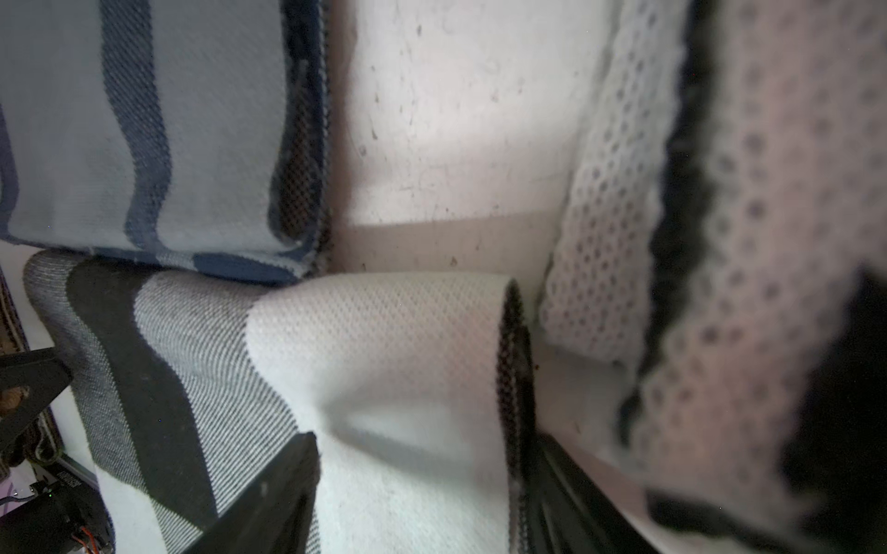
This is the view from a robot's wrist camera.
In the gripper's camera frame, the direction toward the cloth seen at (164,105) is up.
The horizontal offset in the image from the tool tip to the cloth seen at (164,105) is 0.088 metres left.
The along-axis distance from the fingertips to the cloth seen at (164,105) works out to 0.051 metres.
